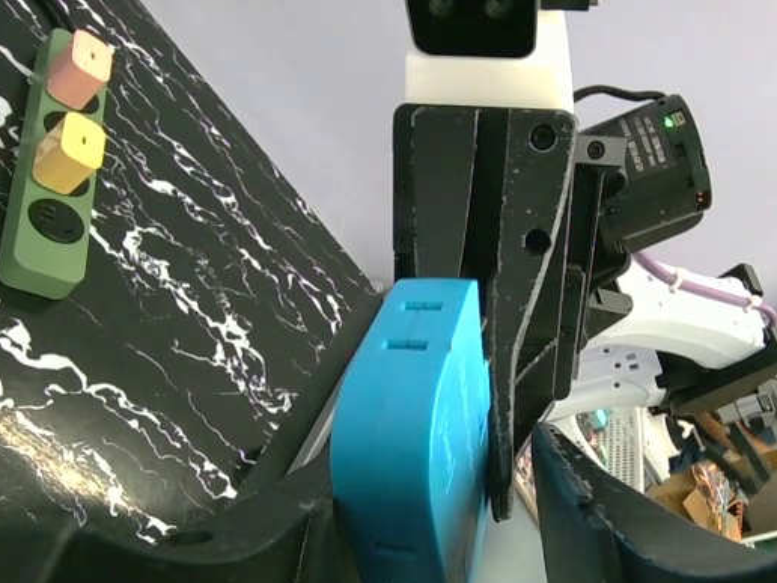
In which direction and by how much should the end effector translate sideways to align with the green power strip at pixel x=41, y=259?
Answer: Left: 30.1 centimetres.
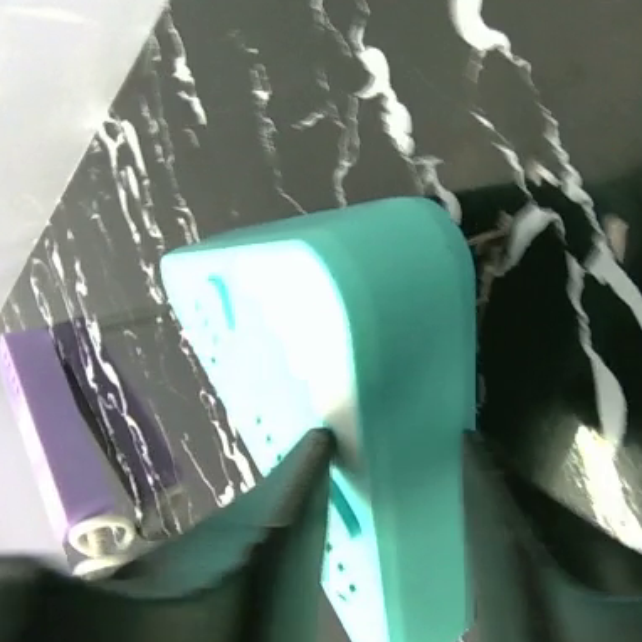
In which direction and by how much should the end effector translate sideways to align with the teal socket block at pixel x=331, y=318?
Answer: Left: 1.2 centimetres.
